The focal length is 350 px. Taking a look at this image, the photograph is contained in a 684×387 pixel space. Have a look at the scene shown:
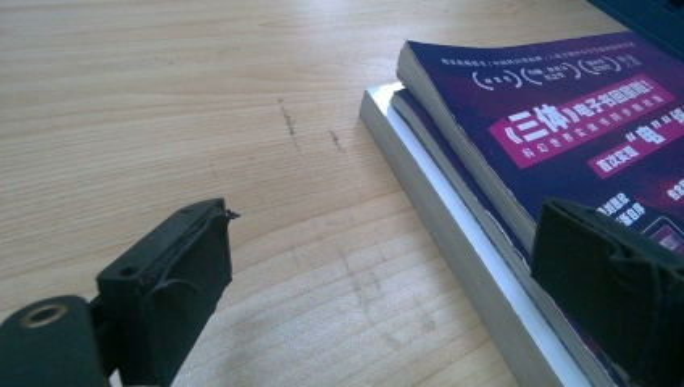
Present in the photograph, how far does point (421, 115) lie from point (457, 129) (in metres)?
0.021

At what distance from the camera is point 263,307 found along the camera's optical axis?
0.434 feet

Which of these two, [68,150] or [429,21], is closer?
[68,150]

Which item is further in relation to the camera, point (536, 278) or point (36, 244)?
point (36, 244)

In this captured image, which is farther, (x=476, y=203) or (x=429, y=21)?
(x=429, y=21)

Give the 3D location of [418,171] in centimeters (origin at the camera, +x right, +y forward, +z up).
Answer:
(3.4, 15.8, 1.0)

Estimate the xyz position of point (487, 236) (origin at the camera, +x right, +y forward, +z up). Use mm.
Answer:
(57, 136, -17)

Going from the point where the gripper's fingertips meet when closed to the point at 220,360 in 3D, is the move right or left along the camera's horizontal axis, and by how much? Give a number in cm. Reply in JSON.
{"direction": "left", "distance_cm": 5.2}

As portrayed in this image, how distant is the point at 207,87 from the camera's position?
199mm

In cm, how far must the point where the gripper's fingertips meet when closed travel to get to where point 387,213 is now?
5.2

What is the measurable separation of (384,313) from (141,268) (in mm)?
97

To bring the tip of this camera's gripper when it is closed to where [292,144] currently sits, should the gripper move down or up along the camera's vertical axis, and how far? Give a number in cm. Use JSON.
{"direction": "up", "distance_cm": 3.3}

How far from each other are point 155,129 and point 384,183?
11.9 cm

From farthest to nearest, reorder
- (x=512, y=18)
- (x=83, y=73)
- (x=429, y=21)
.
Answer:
(x=512, y=18) > (x=429, y=21) > (x=83, y=73)

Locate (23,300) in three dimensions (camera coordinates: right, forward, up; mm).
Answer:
(-113, 124, -38)

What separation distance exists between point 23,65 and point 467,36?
0.948 feet

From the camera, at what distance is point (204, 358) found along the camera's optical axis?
12.0cm

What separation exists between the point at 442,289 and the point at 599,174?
0.084m

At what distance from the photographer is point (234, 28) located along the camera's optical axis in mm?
238

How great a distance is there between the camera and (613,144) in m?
0.164

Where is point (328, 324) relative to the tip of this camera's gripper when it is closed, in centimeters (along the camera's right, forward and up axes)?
(-1.5, 1.8, -4.2)

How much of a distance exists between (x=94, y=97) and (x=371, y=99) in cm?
14.7

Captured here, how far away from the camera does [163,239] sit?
7.1 cm

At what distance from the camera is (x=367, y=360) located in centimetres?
12.6

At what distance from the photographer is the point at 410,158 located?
16.2 cm

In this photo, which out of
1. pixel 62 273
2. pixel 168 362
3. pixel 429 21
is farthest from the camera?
pixel 429 21

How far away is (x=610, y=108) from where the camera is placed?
180 mm
